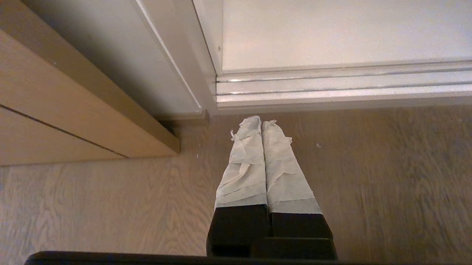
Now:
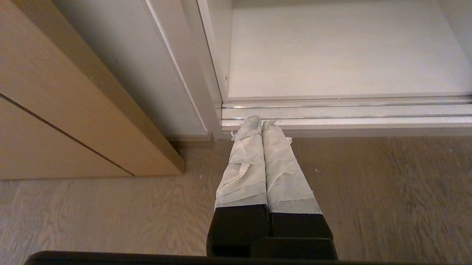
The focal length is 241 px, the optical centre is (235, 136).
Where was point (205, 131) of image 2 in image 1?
[200, 108]
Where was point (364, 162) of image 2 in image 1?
[367, 135]
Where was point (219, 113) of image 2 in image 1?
[213, 88]
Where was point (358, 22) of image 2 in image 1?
out of view
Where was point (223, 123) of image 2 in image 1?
[218, 98]
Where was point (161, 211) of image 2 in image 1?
[158, 192]
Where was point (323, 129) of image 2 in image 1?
[325, 102]
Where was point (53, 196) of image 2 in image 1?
[46, 181]
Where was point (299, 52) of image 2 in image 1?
[299, 14]
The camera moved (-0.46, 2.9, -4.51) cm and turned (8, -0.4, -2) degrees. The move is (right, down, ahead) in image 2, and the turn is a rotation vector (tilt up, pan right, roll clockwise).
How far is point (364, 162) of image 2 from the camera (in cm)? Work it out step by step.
In image 1: (367, 135)
Lens distortion: small
Corrected for the turn = (367, 135) rotated by (-8, 0.4, 2) degrees = (370, 174)
Shift in y = 174 - 162 = 12 px
Pixels from centre = 174 - 136 = 38 px
Depth = (focal length × move down - pixels from centre × move ahead) / shift = (241 × 2.9 - 38 × (-4.51)) / 12 = (698.9 - (-171.38)) / 12 = 870.28 / 12 = 72.5 cm
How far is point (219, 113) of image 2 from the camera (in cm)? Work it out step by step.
In image 1: (213, 88)
Lens distortion: small
Corrected for the turn = (213, 88) rotated by (-8, 0.4, 2) degrees = (216, 122)
Shift in y = 122 - 113 = 9 px, too small to triangulate
Depth by eye ≈ 72.0 cm
